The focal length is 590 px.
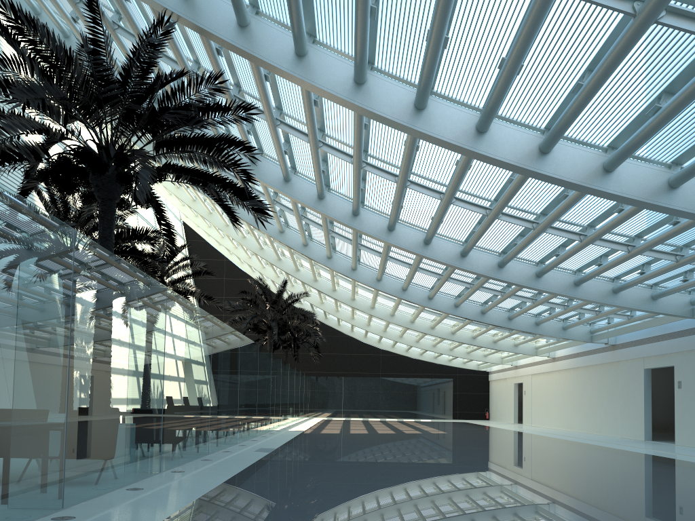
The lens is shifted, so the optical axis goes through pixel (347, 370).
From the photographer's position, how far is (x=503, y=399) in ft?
117

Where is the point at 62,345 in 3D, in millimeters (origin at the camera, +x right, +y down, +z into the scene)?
(-2620, -229, 5432)

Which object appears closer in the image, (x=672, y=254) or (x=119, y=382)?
(x=119, y=382)

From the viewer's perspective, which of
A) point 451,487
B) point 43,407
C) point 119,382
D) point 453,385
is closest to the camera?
point 43,407

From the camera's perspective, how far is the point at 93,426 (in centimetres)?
612

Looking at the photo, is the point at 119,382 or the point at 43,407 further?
the point at 119,382

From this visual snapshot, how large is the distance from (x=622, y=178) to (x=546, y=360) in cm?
2023

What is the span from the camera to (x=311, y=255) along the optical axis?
20792 mm

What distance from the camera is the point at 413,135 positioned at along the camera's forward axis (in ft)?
28.7

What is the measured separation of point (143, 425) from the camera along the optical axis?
7616 millimetres

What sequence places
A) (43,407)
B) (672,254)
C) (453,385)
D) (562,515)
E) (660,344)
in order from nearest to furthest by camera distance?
(43,407), (562,515), (672,254), (660,344), (453,385)

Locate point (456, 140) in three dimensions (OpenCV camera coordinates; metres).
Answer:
(1.58, -3.34, 8.56)

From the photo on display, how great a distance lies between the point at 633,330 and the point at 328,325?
23.7m

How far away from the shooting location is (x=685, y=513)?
6.17 meters

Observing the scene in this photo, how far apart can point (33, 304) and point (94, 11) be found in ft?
17.7

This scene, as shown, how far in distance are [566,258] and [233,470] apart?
27.4 feet

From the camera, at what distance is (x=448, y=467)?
1014 cm

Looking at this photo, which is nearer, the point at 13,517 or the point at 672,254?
the point at 13,517

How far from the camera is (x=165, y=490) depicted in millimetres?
6938

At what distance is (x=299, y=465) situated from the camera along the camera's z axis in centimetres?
1003

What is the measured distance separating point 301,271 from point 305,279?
1.29 ft

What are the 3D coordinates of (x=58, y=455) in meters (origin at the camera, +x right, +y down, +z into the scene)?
(-2.64, 0.78, 5.41)

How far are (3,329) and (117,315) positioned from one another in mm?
2198
